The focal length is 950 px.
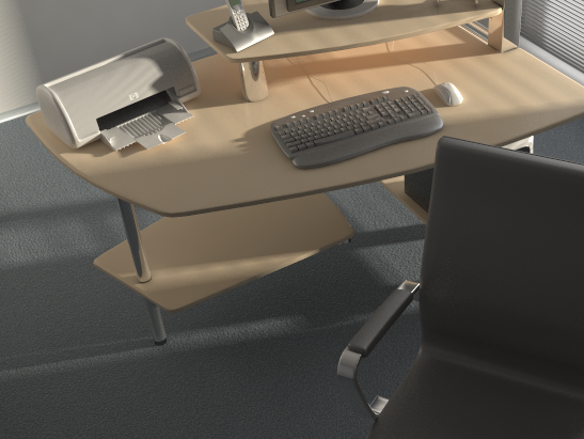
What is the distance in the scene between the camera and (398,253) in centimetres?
341

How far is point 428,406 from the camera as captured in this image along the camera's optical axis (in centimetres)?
217

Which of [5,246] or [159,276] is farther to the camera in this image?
[5,246]

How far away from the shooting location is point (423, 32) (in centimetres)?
285

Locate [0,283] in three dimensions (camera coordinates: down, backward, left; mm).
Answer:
(231, -3479, 1041)

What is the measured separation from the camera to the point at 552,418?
2.13m

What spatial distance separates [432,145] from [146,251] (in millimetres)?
1026

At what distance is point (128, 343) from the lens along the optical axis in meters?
3.18

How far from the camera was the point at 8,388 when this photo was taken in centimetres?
307

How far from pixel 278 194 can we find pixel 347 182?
0.19 m

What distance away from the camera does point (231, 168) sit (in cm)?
263

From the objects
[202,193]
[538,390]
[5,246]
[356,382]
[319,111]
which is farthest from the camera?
[5,246]

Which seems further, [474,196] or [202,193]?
[202,193]

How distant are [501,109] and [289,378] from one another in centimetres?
106

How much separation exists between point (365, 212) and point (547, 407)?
1554 millimetres

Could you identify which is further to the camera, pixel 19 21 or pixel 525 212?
pixel 19 21

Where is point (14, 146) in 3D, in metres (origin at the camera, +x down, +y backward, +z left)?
(-0.31, -4.19, 1.19)

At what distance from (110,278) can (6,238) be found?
1.67ft

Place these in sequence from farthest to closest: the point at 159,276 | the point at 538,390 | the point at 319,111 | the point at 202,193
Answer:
the point at 159,276 > the point at 319,111 > the point at 202,193 > the point at 538,390

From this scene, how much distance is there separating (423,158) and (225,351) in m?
0.98

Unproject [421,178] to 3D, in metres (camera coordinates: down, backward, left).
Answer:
(-0.14, -3.30, -0.45)

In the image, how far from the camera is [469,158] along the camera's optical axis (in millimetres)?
2059

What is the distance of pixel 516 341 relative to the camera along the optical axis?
217 centimetres
